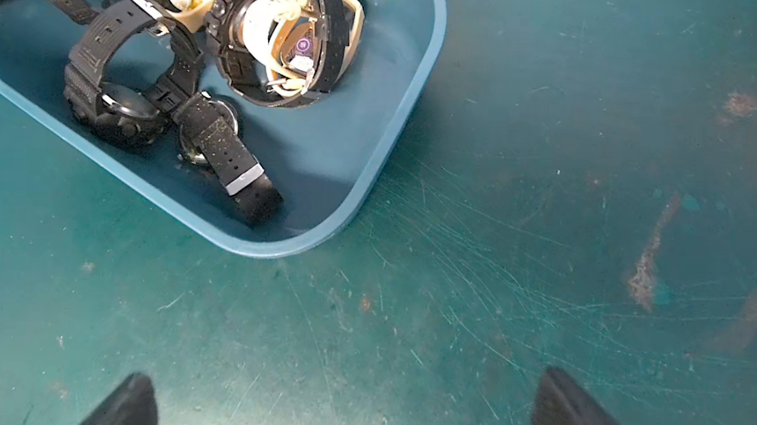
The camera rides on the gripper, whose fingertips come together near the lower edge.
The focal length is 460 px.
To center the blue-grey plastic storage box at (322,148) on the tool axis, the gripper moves 0.5 inches to the left and 1.4 inches down.
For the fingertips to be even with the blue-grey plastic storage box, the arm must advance 7.4 inches.
